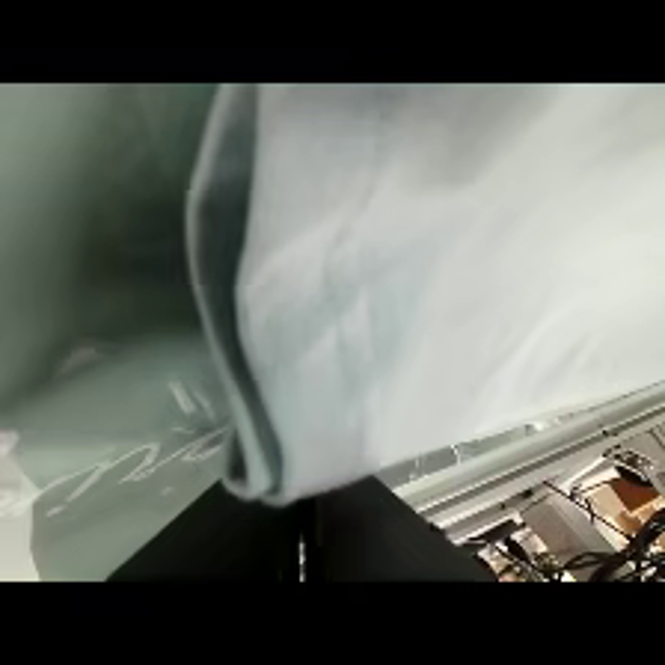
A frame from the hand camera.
| farther from lens, the spot at (571, 523) or the spot at (613, 431) | the spot at (571, 523) |
| depth at the spot at (654, 458) | 506 mm |
| est. distance the spot at (595, 562) to the spot at (571, 523) | 36 mm |
| lens-to-spot at (595, 562) distance | 611 mm |
| the spot at (550, 541) camera distance | 630 mm |
| measured distance the spot at (613, 431) to the spot at (550, 541) | 184 mm |
